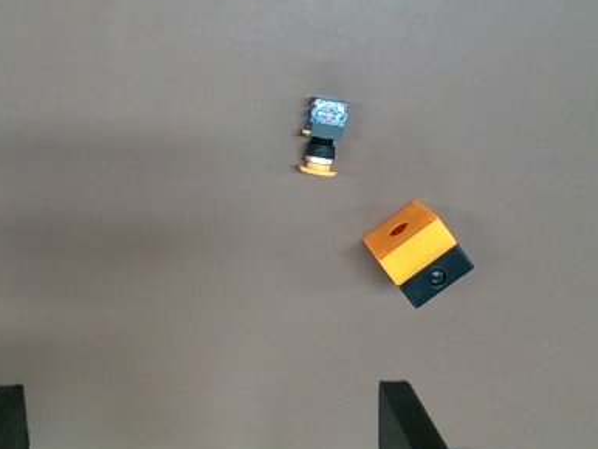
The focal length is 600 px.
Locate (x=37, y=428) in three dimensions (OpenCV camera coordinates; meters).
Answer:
(-0.301, 0.235, 0.683)

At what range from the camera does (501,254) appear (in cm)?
68.0

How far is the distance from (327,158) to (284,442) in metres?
0.342

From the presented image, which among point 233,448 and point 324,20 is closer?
point 324,20

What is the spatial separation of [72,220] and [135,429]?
0.845 ft

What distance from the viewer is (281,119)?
2.013ft

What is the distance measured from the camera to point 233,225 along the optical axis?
0.639m

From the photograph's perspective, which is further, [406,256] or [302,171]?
[302,171]

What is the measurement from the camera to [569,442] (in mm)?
757

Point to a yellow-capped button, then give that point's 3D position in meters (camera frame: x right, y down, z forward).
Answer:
[324, 135], at (0.025, -0.089, 0.598)

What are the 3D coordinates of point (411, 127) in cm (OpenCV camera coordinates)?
(11.6, -10.1, 63.0)

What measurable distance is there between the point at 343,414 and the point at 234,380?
0.435ft

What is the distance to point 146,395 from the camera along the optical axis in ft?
2.247

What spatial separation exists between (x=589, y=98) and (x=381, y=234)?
25.8 cm

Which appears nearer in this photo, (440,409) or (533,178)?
(533,178)

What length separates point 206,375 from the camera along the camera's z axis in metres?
0.686

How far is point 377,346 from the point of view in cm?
69.6

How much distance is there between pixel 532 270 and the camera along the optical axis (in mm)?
689
